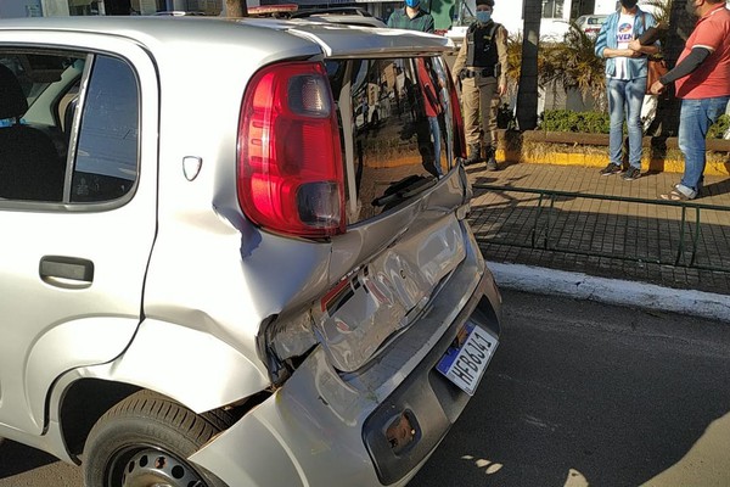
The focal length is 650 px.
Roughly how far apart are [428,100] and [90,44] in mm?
1330

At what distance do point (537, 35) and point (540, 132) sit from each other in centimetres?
123

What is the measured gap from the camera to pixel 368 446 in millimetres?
2002

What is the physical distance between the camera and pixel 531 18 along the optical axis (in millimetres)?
8148

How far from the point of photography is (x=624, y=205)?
20.1 feet

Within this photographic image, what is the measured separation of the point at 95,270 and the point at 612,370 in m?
2.78

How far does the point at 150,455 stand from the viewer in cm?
215

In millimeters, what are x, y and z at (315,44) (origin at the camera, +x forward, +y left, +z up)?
(2029, 154, 622)

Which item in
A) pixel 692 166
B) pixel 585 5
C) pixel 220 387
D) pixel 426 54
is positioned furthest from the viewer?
pixel 585 5

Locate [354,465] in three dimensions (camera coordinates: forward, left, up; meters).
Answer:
(1.96, 0.03, -0.67)

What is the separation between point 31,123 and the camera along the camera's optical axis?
2525mm

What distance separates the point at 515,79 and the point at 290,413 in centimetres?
843

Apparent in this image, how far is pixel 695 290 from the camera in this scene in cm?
434

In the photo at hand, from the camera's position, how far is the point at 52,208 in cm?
215

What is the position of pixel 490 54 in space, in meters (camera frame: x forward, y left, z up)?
(7.80, -1.51, 2.27)

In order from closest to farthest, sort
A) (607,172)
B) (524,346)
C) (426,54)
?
(426,54)
(524,346)
(607,172)

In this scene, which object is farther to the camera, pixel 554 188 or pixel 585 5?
pixel 585 5

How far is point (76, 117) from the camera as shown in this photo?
219 cm

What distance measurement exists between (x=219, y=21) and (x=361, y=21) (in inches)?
31.0

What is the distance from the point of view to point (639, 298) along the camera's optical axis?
432 centimetres

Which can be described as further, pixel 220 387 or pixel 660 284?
pixel 660 284

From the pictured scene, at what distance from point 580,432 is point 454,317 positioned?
0.94 meters

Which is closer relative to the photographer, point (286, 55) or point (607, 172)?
point (286, 55)
